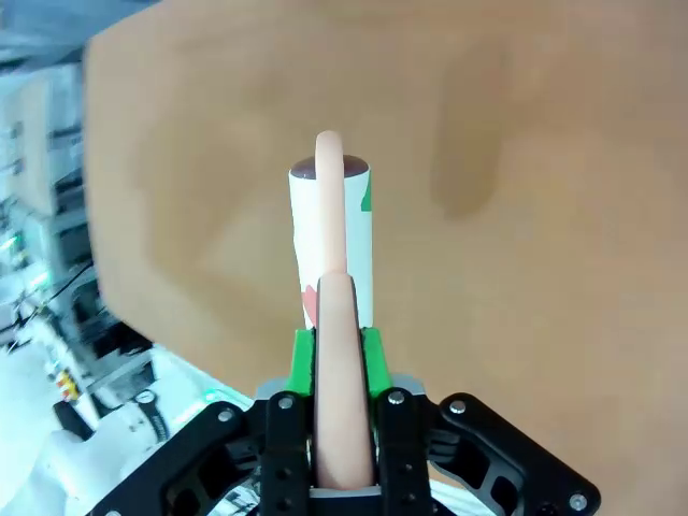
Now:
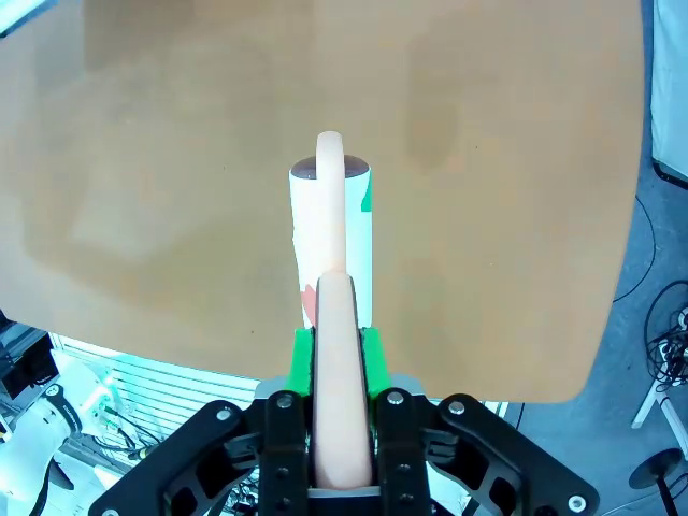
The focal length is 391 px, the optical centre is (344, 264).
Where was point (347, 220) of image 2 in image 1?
moved
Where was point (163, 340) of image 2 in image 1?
hidden
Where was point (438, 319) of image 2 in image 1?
[609, 460]
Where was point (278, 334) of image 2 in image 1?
hidden
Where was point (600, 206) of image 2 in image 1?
out of view
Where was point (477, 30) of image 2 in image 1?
out of view
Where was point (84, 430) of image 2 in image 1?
hidden
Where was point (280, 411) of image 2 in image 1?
on the gripper
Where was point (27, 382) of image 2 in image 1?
[117, 348]
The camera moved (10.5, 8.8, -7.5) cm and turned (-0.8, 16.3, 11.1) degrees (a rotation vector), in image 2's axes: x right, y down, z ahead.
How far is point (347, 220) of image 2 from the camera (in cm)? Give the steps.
Same point in image 1: it moved, so can't triangulate
Depth ≈ 17.4 cm
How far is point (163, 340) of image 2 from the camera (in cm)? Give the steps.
Same point in image 1: hidden, so can't triangulate
Depth ≈ 56.2 cm
